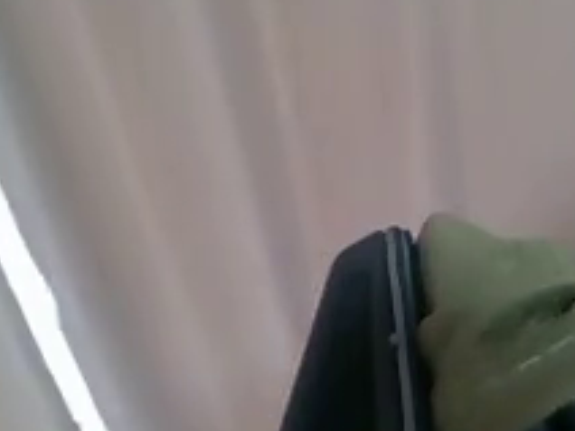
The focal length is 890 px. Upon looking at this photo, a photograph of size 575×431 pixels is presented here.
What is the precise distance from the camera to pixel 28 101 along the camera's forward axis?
65.5 centimetres

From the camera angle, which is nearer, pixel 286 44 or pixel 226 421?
pixel 286 44

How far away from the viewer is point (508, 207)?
2.970 feet

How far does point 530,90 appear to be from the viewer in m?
0.84

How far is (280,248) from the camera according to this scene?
0.81 meters

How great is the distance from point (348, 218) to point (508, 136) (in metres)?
0.18

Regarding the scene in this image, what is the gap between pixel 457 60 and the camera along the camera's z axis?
2.580 feet

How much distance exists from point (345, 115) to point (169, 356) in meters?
0.28

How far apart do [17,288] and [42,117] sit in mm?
148

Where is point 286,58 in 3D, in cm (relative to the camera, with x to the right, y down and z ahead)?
(0.0, -12.7, 72.6)

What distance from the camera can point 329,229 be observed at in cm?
83.3

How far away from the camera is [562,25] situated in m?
0.81

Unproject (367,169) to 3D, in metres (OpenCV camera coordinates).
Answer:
(0.074, -0.042, 0.810)

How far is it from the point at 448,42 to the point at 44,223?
0.37 meters

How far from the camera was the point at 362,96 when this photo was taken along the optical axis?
2.518 feet

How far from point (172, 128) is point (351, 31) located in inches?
6.51

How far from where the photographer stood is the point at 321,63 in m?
0.74

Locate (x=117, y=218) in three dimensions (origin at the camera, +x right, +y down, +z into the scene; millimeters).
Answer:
(-140, 3, 747)

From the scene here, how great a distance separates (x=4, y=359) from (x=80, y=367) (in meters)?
0.06
